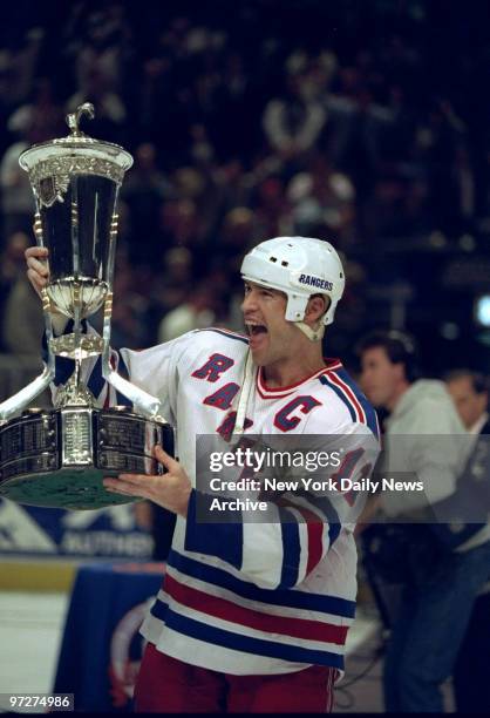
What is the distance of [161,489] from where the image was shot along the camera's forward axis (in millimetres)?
5384

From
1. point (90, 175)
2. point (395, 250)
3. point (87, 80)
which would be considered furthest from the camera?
point (395, 250)

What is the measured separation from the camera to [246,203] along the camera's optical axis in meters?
15.2

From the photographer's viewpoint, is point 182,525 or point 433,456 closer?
point 182,525

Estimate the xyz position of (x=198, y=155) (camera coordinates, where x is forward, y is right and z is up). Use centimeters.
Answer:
(1444, -26, 113)

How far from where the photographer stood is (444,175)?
14019 millimetres

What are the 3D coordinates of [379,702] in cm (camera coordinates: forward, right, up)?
(971, 50, -128)

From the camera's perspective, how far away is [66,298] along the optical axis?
5721 mm

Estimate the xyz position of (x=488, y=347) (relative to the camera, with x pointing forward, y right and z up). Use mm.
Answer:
(11587, 1082, 50)

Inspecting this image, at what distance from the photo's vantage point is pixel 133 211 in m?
15.6

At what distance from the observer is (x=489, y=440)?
29.6ft

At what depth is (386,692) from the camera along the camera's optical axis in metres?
8.80

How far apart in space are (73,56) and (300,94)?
2.97 meters

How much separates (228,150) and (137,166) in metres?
0.65

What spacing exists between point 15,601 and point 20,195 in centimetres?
247

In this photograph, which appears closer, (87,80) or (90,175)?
(90,175)

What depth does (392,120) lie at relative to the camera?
13939 mm

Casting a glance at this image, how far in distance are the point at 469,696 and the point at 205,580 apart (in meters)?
3.51

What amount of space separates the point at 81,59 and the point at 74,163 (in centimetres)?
538

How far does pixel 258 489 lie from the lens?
5.77m

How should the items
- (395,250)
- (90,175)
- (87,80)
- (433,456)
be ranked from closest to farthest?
(90,175)
(433,456)
(87,80)
(395,250)

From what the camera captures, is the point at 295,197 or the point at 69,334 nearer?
the point at 69,334

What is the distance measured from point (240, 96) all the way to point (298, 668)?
7.71m
